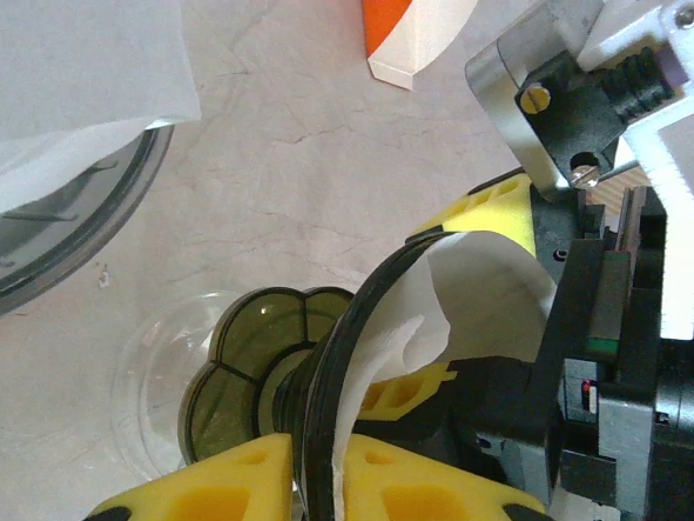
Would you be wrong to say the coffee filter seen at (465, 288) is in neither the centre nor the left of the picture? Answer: no
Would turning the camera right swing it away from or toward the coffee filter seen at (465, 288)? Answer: toward
